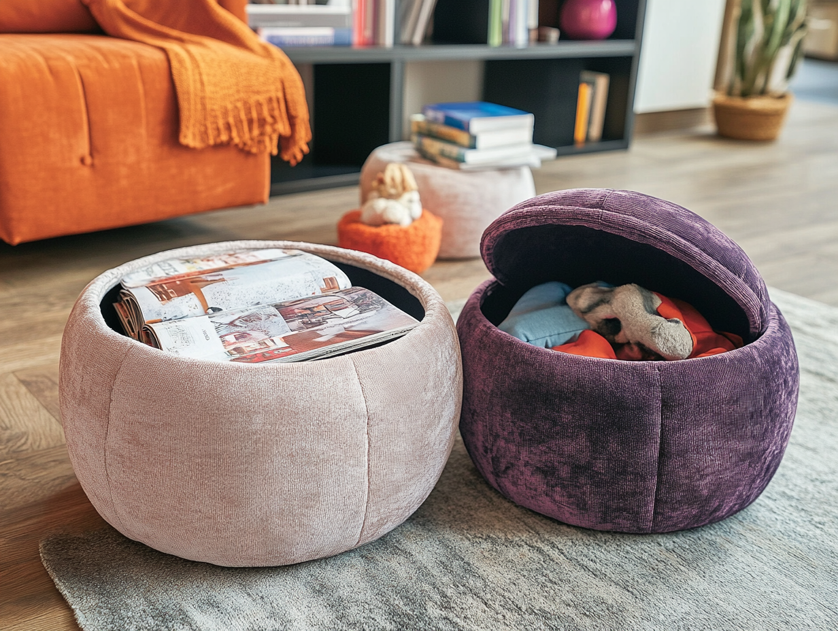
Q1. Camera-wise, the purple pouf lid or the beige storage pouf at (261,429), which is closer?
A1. The beige storage pouf.

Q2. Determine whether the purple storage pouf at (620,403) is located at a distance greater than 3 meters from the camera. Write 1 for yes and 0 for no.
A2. 0

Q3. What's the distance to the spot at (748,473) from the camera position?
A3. 1.61 meters.

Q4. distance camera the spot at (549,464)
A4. 1.60 meters.

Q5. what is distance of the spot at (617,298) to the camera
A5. 1.71 meters.

